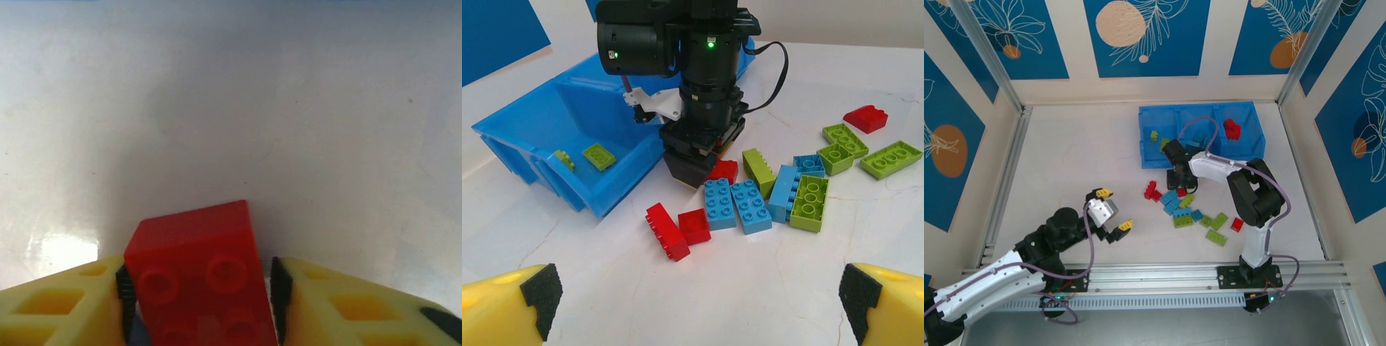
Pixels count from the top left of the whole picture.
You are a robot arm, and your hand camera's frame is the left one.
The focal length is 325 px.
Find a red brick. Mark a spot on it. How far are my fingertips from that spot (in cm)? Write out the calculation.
Where the fingertips would meet: pixel (205, 271), depth ≈ 9.4 cm
Red brick: pixel (195, 250), depth ≈ 7.3 cm
Forward = object depth - fingertip depth = 7.3 - 9.4 = -2.1 cm
Right of the fingertips ≈ -0.3 cm
Down from the fingertips ≈ -1.2 cm
Total distance = sqrt(forward^2 + right^2 + down^2) = sqrt((-2.1)^2 + (-0.3)^2 + (-1.2)^2) = 2.4 cm
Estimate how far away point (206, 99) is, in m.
0.086
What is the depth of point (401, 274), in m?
0.095
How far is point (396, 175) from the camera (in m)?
0.088
